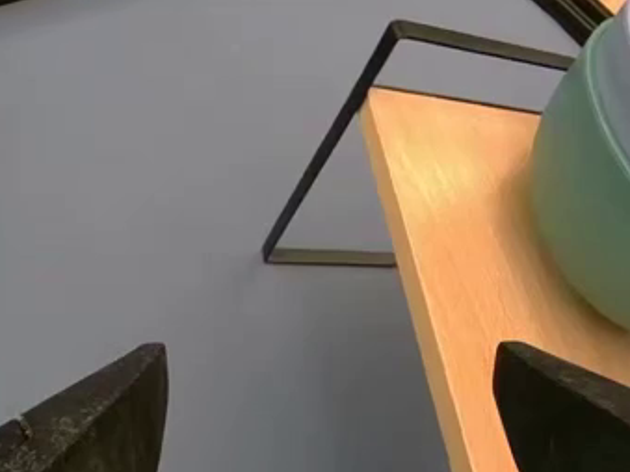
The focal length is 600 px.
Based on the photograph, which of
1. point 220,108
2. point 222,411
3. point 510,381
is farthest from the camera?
point 220,108

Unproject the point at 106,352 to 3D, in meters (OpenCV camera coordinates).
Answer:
(-0.114, 0.063, 0.318)

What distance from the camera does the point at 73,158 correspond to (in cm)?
37.0

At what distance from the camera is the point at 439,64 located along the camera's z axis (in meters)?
0.57

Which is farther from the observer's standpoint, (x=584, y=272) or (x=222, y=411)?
(x=222, y=411)

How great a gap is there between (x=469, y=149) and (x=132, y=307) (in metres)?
0.20

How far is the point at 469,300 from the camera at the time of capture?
243mm

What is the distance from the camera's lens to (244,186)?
1.355ft

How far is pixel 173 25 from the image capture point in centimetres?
46.4

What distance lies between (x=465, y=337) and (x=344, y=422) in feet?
0.48

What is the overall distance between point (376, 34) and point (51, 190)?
0.34 m

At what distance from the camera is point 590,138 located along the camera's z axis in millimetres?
207

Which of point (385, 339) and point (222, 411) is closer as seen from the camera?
point (222, 411)

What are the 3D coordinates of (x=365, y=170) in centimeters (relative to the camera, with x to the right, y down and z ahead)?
(3.7, -5.0, 46.7)

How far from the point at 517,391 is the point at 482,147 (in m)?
0.21

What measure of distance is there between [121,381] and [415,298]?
168 mm

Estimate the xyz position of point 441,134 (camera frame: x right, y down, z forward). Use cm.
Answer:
(5.8, -4.7, 28.8)

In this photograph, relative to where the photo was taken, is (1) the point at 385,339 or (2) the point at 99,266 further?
(1) the point at 385,339

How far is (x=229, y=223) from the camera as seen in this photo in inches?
15.46

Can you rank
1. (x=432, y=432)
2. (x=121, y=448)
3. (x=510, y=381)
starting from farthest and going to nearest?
(x=432, y=432) > (x=510, y=381) > (x=121, y=448)

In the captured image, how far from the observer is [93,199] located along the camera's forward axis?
0.36 meters

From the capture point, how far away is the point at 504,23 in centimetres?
66.4

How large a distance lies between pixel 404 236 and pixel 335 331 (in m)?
0.15
